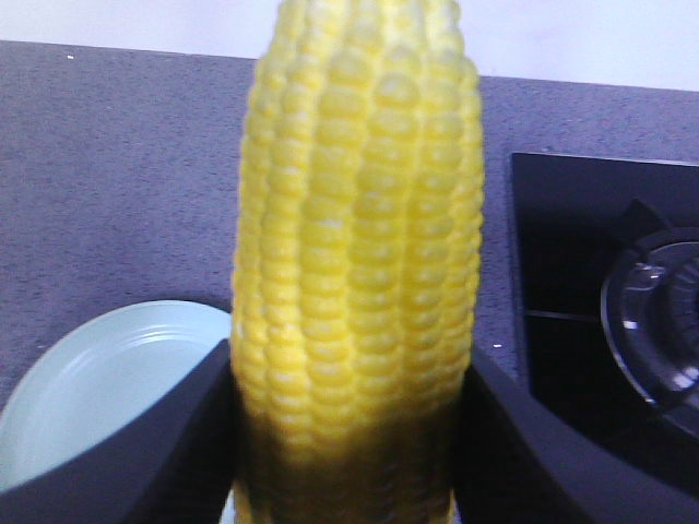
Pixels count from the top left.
**Question:** Distance of pixel <585, 252> relative to pixel <405, 174> (cm)?
**Answer:** 40.6 centimetres

**Question:** Could you tell me how far apart pixel <267, 111> and pixel <391, 153> really are (cm)?
**Answer:** 2.2 centimetres

**Question:** Let me know the depth of pixel <267, 111>. Give it in cm.
**Answer:** 8.9 centimetres

**Question:** Guess how far pixel <585, 252> is from the lens. Give it in cm.
**Answer:** 44.5 centimetres

**Question:** Looking from the camera, how much further away is pixel <212, 117> than pixel <405, 174> (cm)?
**Answer:** 45.6 centimetres

